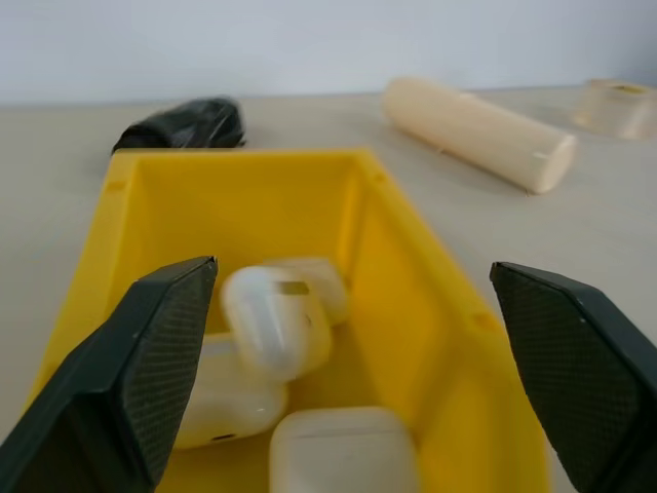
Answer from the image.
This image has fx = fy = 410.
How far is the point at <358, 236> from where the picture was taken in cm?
21.0
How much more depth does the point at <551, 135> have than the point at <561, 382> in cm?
31.0
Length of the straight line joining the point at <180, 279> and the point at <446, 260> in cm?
10.2
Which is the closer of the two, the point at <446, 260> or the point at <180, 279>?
point at <180, 279>
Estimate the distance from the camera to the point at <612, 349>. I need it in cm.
6.1
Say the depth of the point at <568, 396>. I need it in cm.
7.0
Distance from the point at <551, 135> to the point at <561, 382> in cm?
37.9
